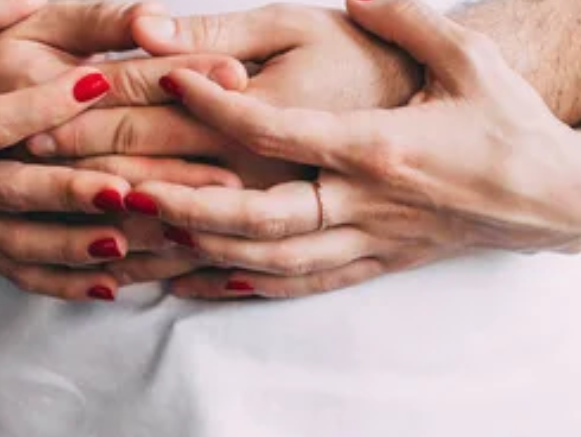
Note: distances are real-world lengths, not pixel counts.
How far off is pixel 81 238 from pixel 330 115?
146 millimetres

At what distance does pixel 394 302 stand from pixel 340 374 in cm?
5

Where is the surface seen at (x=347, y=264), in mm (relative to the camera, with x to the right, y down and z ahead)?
(29, 23, 617)

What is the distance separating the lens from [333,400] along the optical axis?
24.6 inches

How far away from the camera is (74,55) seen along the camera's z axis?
2.18 ft

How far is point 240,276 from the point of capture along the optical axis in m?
0.62

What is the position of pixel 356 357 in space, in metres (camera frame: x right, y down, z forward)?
(0.03, 0.07, 0.63)

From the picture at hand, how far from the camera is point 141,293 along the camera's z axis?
67 centimetres

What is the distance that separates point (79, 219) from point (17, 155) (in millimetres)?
47

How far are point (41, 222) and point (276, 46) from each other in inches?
6.3

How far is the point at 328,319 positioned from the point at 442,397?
0.23ft

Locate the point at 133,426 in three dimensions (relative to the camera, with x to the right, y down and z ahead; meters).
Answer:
(-0.08, 0.11, 0.65)

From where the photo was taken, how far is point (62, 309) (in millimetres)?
687

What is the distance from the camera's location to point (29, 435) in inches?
27.3

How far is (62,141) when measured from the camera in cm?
63

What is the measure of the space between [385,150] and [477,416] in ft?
0.51

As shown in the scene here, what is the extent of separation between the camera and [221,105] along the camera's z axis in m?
0.58

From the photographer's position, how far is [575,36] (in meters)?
0.64
